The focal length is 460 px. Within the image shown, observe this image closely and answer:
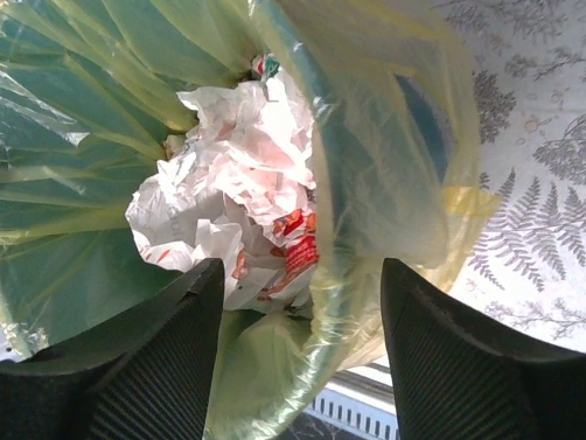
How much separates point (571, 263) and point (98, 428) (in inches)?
14.49

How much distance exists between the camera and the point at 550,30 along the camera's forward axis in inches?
12.91

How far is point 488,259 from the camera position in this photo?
0.375m

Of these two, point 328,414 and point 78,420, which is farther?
point 328,414

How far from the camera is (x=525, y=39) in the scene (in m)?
0.338

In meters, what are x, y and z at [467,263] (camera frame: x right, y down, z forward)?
(0.149, 0.037, 0.385)

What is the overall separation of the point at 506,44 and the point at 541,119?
0.065 m

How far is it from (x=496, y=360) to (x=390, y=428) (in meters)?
0.442

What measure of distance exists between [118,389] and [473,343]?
0.056 meters

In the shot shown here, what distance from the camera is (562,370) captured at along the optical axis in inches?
1.73

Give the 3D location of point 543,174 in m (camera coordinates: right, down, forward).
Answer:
(0.193, -0.035, 0.343)

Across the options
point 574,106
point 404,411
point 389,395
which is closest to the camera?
point 404,411

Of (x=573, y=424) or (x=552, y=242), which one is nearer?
(x=573, y=424)

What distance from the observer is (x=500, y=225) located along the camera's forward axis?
367 mm

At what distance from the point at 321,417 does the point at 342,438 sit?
31 mm

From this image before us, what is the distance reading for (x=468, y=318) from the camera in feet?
0.301

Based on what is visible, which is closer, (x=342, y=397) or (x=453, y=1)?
(x=453, y=1)

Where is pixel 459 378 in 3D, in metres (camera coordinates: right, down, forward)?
(0.027, 0.026, 0.073)

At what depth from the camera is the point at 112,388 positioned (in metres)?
0.065

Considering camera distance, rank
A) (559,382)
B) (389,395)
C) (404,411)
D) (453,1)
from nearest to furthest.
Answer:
1. (559,382)
2. (404,411)
3. (453,1)
4. (389,395)

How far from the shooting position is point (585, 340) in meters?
0.343

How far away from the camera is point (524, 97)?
0.344 metres

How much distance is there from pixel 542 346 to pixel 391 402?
1.338ft
